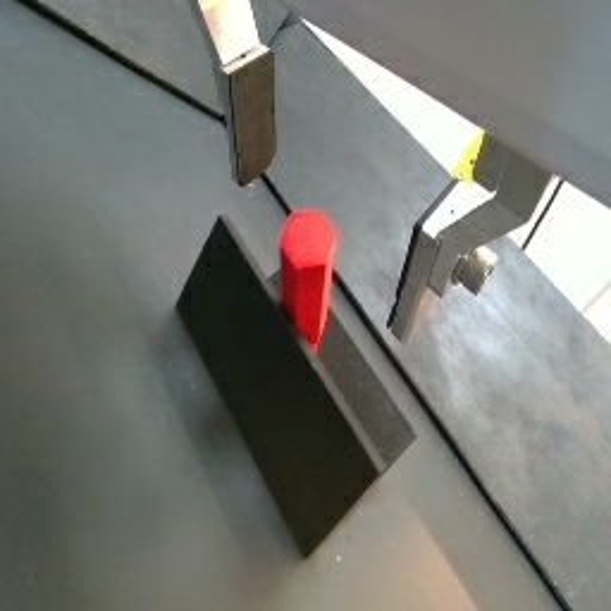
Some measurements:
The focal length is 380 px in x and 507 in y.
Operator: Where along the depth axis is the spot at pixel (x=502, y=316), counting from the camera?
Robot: Approximately 39.5 centimeters
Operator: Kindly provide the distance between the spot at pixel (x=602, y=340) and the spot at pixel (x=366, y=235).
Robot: Approximately 25.8 centimeters
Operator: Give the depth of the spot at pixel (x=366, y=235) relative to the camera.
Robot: Approximately 43.3 centimeters
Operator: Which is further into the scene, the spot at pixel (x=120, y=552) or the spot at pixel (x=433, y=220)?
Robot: The spot at pixel (x=433, y=220)
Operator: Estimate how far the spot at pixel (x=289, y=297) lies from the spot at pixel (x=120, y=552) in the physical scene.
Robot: Approximately 9.2 centimeters
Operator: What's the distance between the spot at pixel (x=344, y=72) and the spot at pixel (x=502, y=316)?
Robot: Approximately 33.4 centimeters
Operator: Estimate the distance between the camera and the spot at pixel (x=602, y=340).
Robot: Approximately 38.5 centimeters
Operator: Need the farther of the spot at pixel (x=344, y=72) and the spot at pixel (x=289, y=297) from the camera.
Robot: The spot at pixel (x=344, y=72)
